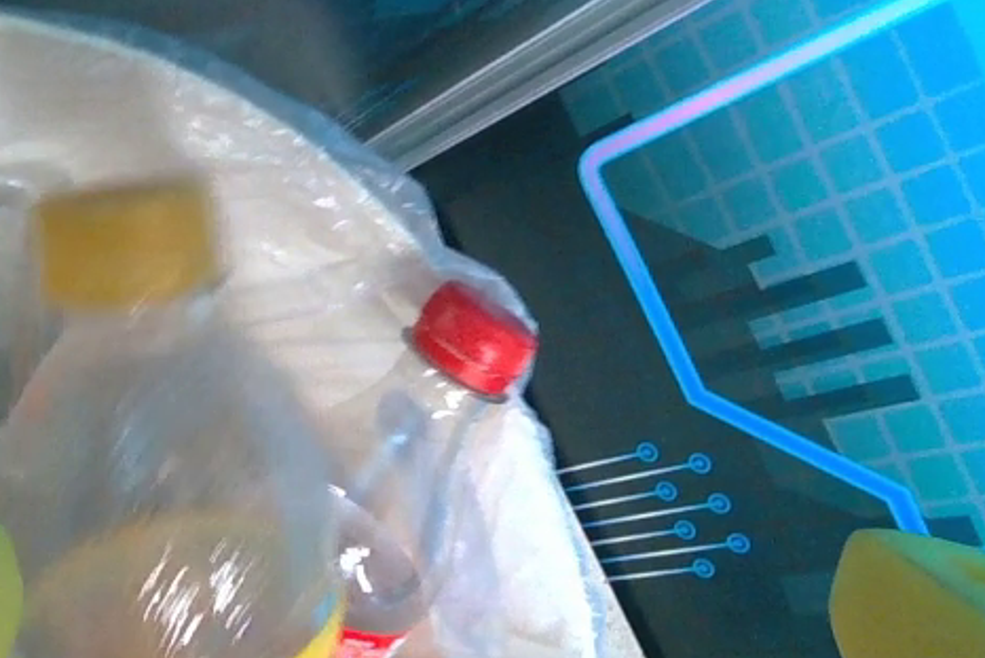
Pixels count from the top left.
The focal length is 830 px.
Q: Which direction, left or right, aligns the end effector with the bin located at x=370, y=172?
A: left
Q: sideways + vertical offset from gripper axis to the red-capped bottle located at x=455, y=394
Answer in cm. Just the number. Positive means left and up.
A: [-0.8, -5.3]
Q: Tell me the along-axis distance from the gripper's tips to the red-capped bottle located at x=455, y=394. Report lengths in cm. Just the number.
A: 10.7
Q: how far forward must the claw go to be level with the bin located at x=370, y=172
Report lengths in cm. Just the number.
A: 13.8
